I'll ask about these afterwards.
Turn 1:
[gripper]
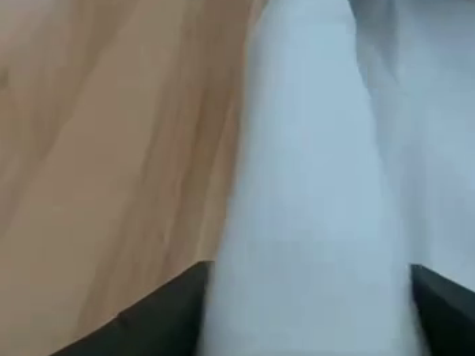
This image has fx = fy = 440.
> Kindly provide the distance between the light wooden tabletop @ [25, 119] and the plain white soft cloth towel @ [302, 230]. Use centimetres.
9.1
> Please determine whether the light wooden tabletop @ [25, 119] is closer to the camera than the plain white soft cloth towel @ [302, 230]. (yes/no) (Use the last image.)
No
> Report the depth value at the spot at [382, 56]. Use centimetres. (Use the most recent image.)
18.2
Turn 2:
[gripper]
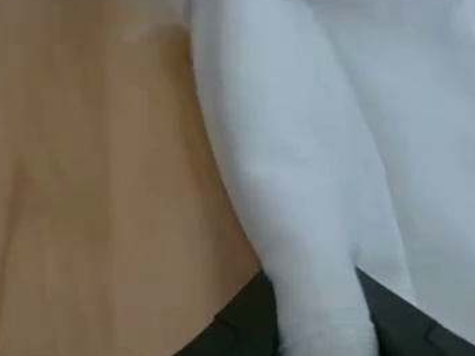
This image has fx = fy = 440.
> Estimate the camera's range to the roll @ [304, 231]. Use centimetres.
10.6
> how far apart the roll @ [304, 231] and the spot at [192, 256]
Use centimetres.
2.9
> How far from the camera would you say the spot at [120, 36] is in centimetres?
17.3
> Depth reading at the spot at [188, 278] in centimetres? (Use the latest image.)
10.7
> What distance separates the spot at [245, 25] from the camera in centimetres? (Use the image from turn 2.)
15.6
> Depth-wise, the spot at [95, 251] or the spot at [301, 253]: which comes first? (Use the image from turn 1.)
spot at [301, 253]
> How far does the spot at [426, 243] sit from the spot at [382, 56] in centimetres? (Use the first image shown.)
8.8
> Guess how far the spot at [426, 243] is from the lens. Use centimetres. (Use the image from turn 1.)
12.9
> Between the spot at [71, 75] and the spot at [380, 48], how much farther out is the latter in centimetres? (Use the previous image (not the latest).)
3.5
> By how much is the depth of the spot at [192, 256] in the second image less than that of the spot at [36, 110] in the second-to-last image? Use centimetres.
2.6
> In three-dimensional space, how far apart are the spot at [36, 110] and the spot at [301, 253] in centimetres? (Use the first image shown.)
9.4
